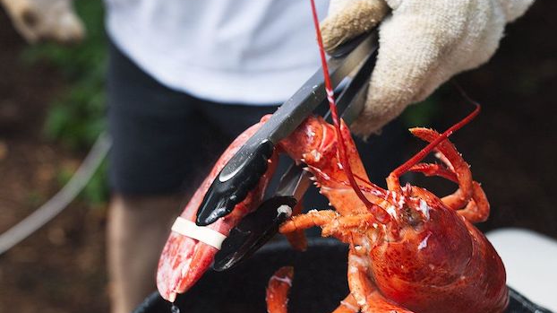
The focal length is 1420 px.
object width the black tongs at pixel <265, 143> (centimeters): 4.6
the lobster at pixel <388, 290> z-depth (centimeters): 97.1
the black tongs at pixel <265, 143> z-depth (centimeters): 90.8
